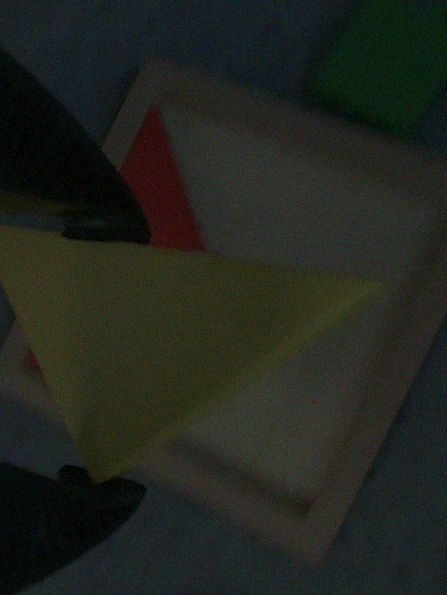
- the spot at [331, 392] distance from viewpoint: 0.168 m
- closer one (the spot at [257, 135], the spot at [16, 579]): the spot at [16, 579]
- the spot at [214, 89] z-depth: 0.177 m
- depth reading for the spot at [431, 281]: 0.161 m
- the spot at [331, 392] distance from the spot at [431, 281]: 0.045 m
